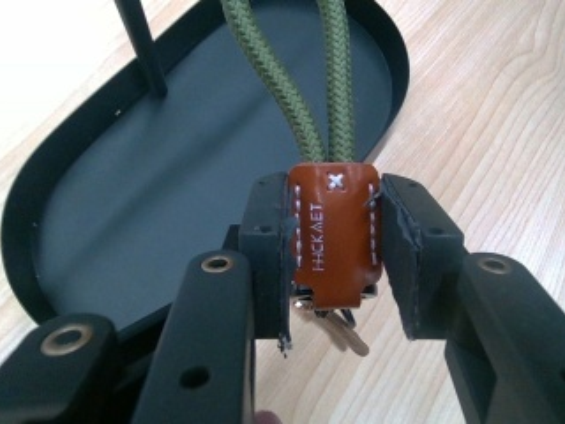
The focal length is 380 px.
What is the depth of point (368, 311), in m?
0.253
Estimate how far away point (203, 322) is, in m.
0.060
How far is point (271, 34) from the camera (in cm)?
29.2
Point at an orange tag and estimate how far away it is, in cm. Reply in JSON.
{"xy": [334, 207], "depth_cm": 10.0}
